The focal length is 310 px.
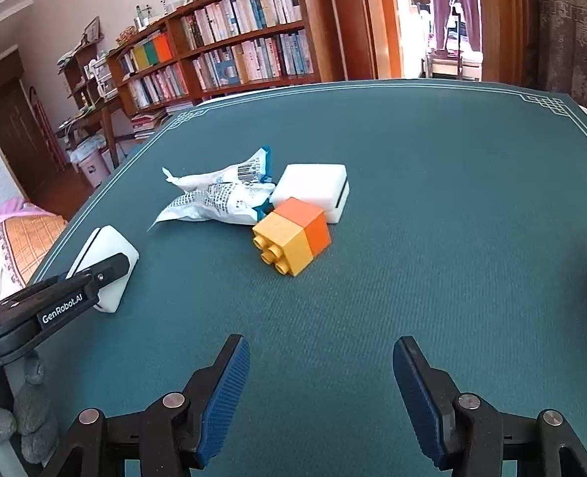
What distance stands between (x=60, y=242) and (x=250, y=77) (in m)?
1.265

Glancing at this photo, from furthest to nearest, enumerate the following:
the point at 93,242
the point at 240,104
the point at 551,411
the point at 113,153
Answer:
the point at 113,153 > the point at 240,104 > the point at 93,242 > the point at 551,411

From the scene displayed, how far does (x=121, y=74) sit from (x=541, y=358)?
2498 mm

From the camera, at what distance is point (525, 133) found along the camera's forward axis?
26.2 centimetres

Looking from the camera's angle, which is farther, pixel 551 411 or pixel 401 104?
pixel 401 104

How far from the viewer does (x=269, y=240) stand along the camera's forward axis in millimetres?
193

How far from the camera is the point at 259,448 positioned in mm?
130

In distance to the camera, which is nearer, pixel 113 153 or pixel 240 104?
pixel 240 104

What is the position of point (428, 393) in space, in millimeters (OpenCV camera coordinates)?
(38, 44, 73)

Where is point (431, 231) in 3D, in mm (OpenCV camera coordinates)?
(98, -6, 202)

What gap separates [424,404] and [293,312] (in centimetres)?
12.0

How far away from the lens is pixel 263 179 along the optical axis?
0.244m

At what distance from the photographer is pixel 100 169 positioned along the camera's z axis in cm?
256.5

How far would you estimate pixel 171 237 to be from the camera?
0.279m

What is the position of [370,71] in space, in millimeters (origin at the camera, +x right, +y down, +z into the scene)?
(330, -765, 1204)

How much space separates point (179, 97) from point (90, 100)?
1.316 metres

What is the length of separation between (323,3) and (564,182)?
122.7 centimetres

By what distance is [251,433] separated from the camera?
137mm

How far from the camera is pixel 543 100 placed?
12.49 inches

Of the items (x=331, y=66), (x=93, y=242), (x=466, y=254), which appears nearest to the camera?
(x=466, y=254)

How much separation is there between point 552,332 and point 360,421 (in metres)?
0.124

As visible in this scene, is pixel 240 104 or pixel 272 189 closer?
pixel 272 189

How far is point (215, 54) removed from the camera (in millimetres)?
1332
